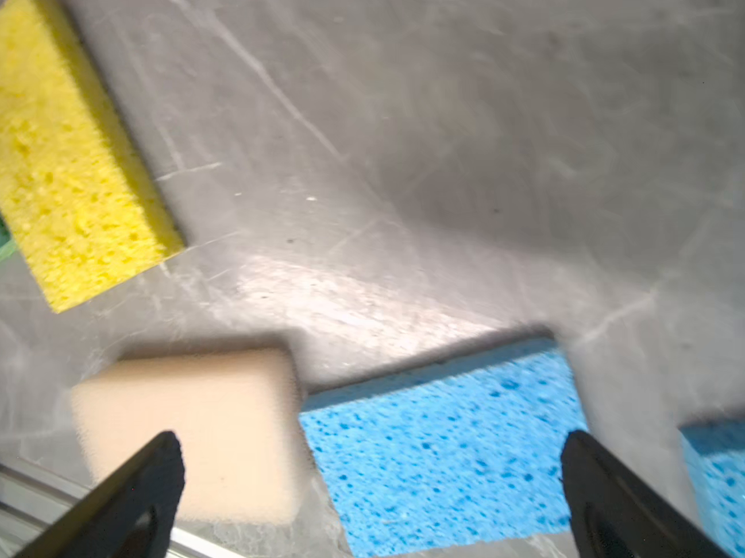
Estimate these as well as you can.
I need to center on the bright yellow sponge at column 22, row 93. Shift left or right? Left
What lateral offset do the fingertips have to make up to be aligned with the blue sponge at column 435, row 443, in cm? 2.7 centimeters to the right
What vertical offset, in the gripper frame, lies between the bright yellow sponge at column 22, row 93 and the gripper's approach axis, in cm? 6.2 centimeters up
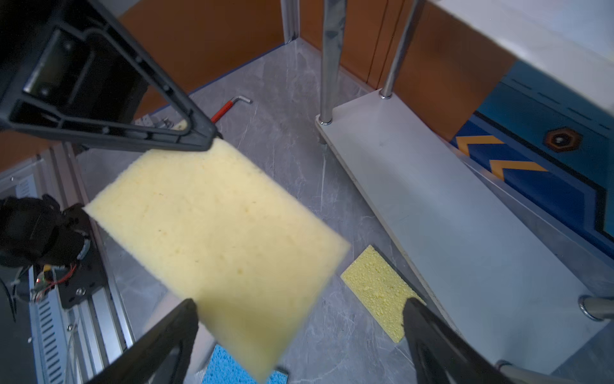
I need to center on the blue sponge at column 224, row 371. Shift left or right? Left
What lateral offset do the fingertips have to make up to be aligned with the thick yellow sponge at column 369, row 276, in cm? 11.9 centimeters to the right
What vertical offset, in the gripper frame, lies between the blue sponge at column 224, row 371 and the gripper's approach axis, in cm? 28.6 centimeters down
